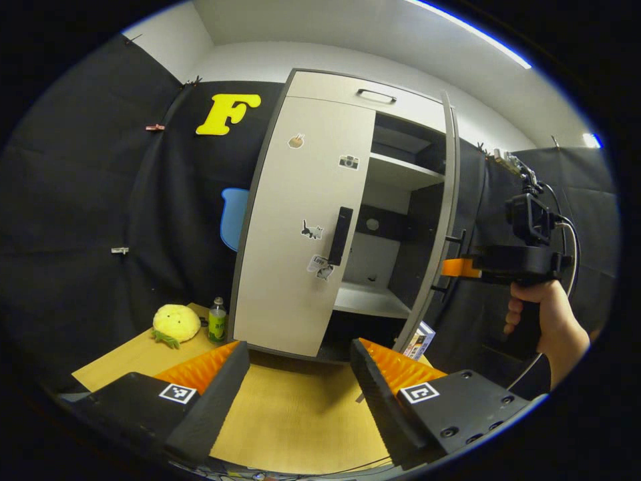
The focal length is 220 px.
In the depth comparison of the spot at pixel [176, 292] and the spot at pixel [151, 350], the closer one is the spot at pixel [151, 350].
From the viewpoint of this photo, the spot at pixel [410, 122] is 492 mm away.
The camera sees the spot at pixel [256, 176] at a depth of 488 mm.
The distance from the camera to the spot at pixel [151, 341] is 513 mm.
